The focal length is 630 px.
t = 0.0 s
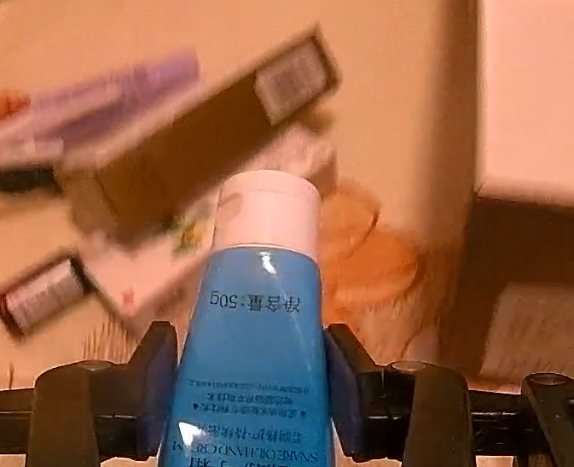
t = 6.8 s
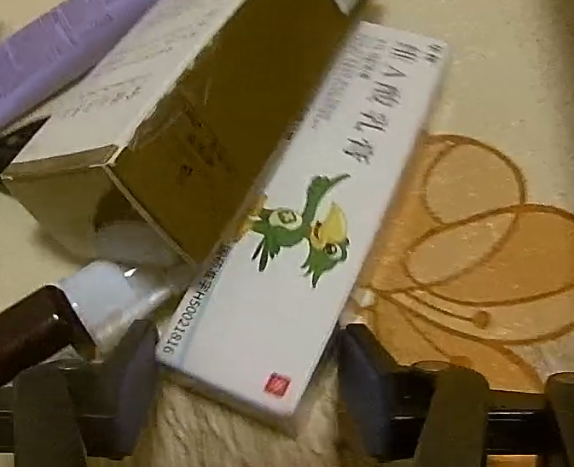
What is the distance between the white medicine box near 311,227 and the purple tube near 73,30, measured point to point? Straight-line distance, the white medicine box near 311,227 to the purple tube near 73,30: 14.1 centimeters.
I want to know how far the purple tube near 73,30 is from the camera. The estimated depth of the purple tube near 73,30 from the camera is 22.9 centimeters.
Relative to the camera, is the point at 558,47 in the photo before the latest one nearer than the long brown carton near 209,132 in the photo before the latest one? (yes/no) No.
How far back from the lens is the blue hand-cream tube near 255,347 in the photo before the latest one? The camera is separated from the blue hand-cream tube near 255,347 in the photo before the latest one by 12.5 centimeters.
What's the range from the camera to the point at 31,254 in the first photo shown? The point at 31,254 in the first photo shown sits 32.4 centimeters from the camera.
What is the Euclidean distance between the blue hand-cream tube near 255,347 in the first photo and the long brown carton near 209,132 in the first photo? distance from the blue hand-cream tube near 255,347 in the first photo to the long brown carton near 209,132 in the first photo is roughly 18.0 centimeters
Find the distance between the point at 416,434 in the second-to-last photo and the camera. The camera's distance to the point at 416,434 in the second-to-last photo comes out to 7.9 centimeters.
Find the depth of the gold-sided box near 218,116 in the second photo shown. The gold-sided box near 218,116 in the second photo shown has a depth from the camera of 13.8 centimeters.
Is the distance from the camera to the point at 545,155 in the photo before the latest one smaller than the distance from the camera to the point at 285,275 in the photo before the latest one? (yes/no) No.
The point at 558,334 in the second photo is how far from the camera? The camera's distance to the point at 558,334 in the second photo comes out to 17.1 centimeters.
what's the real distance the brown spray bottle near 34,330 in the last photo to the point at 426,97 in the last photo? Measured in 3D, the distance from the brown spray bottle near 34,330 in the last photo to the point at 426,97 in the last photo is 11.7 centimeters.
